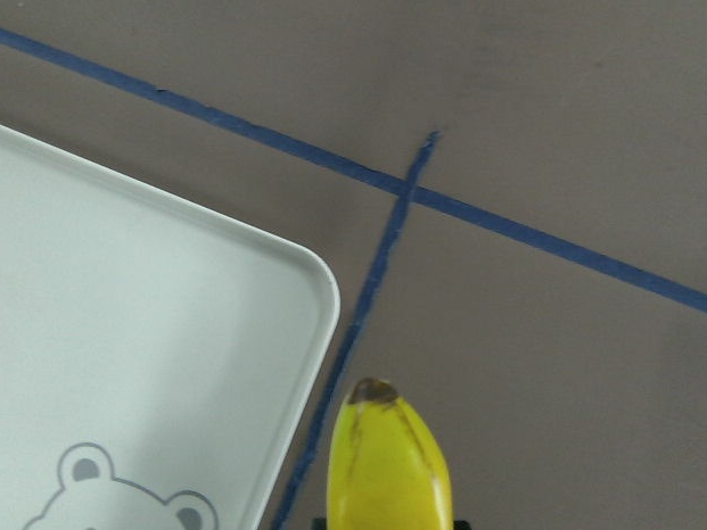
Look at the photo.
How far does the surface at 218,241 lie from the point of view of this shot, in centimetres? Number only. 31.6
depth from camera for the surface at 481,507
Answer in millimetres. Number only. 296
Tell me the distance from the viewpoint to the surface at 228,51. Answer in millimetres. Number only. 328
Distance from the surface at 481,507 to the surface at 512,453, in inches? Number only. 1.4
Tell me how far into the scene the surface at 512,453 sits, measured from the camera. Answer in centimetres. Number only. 29.7
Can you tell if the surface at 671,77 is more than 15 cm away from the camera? Yes
